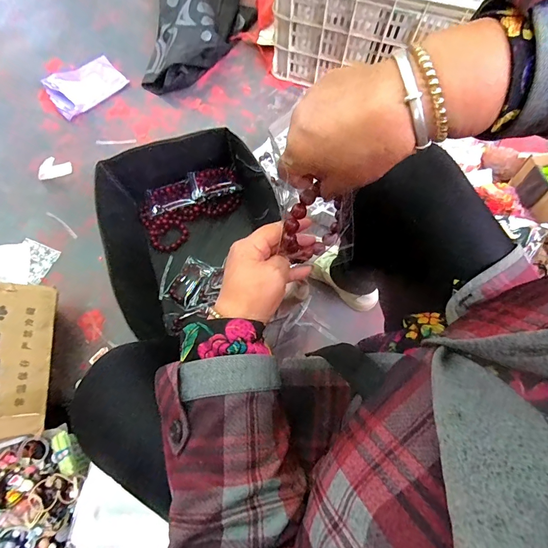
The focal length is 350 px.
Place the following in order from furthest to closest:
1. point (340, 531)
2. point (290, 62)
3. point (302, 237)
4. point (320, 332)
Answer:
point (290, 62)
point (320, 332)
point (302, 237)
point (340, 531)

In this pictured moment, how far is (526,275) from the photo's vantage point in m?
0.365

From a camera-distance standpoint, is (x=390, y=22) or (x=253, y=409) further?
(x=390, y=22)

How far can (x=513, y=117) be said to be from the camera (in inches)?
7.91

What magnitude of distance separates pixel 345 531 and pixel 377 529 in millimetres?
26

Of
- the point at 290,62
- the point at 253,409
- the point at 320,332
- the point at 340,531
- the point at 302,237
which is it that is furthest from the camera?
the point at 290,62

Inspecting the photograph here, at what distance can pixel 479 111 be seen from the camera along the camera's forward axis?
0.639 feet

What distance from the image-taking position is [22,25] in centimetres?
111.5

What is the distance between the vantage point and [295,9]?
2.747 ft

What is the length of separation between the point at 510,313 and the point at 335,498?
0.551 feet

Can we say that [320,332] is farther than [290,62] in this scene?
No

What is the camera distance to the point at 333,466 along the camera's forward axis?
229 millimetres

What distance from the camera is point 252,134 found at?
3.280 ft

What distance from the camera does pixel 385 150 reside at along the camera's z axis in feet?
0.697

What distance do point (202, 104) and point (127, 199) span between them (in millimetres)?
390

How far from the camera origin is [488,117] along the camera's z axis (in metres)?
0.198

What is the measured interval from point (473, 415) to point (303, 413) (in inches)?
8.11

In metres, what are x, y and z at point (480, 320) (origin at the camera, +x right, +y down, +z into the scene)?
(0.149, 0.034, 0.251)

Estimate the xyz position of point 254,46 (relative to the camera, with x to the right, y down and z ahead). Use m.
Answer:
(-0.060, -0.700, 1.069)

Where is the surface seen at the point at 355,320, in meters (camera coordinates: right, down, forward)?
(0.189, 0.107, 0.807)

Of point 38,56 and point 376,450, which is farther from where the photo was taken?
point 38,56

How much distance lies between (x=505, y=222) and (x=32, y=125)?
1257 mm

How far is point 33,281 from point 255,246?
74.2 centimetres
